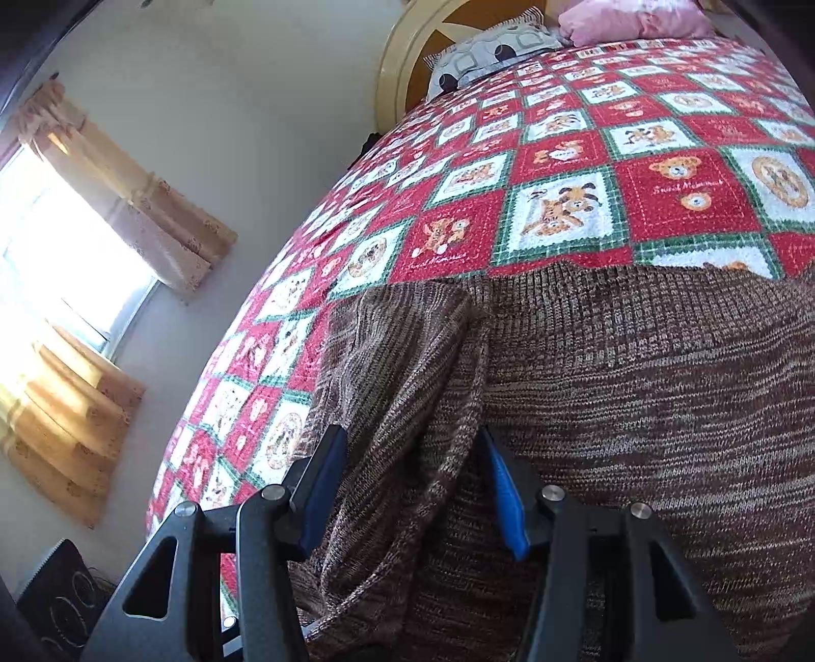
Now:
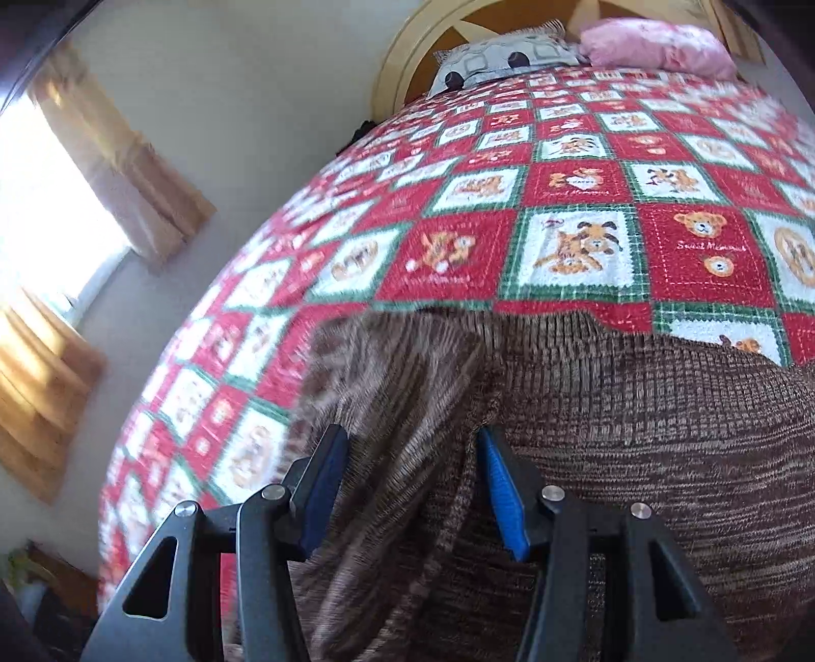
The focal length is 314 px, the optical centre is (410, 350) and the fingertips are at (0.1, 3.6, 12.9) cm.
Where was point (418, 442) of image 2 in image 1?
[413, 379]
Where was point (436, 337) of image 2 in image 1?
[429, 297]
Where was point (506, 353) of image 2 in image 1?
[497, 308]
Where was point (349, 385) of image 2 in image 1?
[358, 347]
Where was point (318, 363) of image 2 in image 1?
[334, 338]
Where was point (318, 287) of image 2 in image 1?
[337, 286]
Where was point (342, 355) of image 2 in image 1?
[353, 326]
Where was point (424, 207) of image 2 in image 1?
[424, 202]
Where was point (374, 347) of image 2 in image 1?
[377, 313]
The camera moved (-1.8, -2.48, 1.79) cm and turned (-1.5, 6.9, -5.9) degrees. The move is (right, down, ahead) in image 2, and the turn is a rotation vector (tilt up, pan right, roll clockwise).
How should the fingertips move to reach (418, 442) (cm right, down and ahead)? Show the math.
In image 1: (413, 379)
Lens distortion: small
With the camera's turn undone = (413, 379) rotated by (1.5, -6.9, 5.9) degrees = (373, 369)
Disparity in y = 369 − 442 = -73 px
Pixels from centre = 369 − 350 = 19 px
Depth = (focal length × move down − pixels from centre × move ahead) ÷ disparity = (314 × (-2.48) − 19 × 1.79) ÷ (-73) = (-778.72 − 34.01) ÷ (-73) = -812.73 ÷ (-73) = 11.1 cm
Right of the camera = (x − centre x) × depth ÷ focal length = (418 − 410) × 11.1 ÷ 314 = 0.3 cm
Down from the camera = (y − centre y) × depth ÷ focal length = (442 − 350) × 11.1 ÷ 314 = 3.3 cm
Offset = (right, down, depth) − fingertips = (0.3, 3.3, 11.1) − (0.1, 3.6, 12.9) = (0.2, -0.3, -1.8) cm
Would the fingertips close on that exact spot? yes
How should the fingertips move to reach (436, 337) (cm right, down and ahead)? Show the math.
In image 1: (429, 297)
Lens distortion: small
With the camera's turn undone = (429, 297) rotated by (1.5, -6.9, 5.9) degrees = (397, 289)
Disparity in y = 289 − 337 = -48 px
Pixels from centre = 289 − 350 = -61 px
Depth = (focal length × move down − pixels from centre × move ahead) ÷ disparity = (314 × (-2.48) − (-61) × 1.79) ÷ (-48) = (-778.72 − (-109.19)) ÷ (-48) = -669.53 ÷ (-48) = 13.9 cm
Right of the camera = (x − centre x) × depth ÷ focal length = (436 − 410) × 13.9 ÷ 314 = 1.2 cm
Down from the camera = (y − centre y) × depth ÷ focal length = (337 − 350) × 13.9 ÷ 314 = -0.6 cm
Offset = (right, down, depth) − fingertips = (1.2, -0.6, 13.9) − (0.1, 3.6, 12.9) = (1.1, -4.2, 1.0) cm
Would the fingertips close on that exact spot? no
